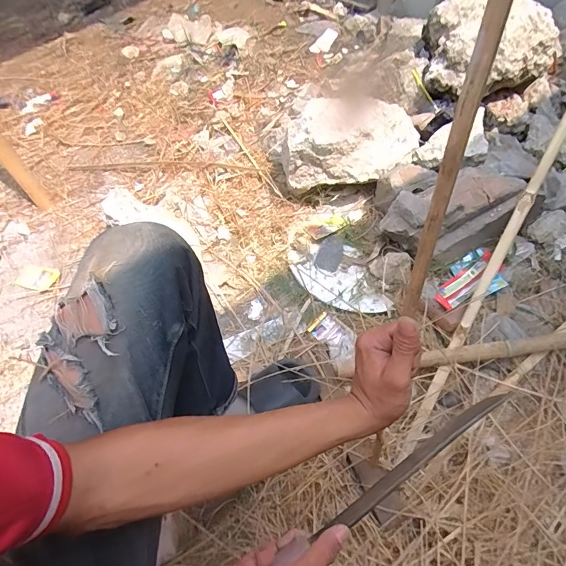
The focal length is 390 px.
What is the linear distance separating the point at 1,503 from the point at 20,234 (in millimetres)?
1011

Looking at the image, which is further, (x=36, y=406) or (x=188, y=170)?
(x=188, y=170)

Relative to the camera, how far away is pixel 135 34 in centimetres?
159.1

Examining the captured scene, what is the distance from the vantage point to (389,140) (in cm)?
101.9

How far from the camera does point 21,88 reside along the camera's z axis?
4.572 feet

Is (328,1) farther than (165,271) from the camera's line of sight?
Yes

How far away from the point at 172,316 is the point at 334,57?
4.559ft

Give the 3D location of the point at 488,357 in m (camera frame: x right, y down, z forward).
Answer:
(0.405, 0.146, 0.762)

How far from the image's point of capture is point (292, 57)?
4.773 ft

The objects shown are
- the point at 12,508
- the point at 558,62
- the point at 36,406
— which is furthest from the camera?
the point at 558,62

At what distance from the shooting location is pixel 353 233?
101.3 centimetres

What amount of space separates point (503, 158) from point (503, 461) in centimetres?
74.5

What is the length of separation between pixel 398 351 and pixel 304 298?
56.7cm

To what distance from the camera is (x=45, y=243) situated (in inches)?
42.14

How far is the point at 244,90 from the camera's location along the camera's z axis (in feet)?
4.507

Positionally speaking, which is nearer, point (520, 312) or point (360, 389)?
point (360, 389)

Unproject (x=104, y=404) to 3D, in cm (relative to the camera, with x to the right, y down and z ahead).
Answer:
(-18.0, 12.3, 39.3)

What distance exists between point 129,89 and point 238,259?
886 mm

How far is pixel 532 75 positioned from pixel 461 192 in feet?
1.615

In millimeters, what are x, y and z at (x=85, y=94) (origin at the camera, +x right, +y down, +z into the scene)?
(-717, -685, 1414)

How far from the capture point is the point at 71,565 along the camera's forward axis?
384mm

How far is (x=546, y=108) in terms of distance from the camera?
3.636 feet

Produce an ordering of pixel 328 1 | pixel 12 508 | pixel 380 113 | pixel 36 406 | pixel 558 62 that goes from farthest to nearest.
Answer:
pixel 328 1 > pixel 558 62 > pixel 380 113 > pixel 36 406 > pixel 12 508
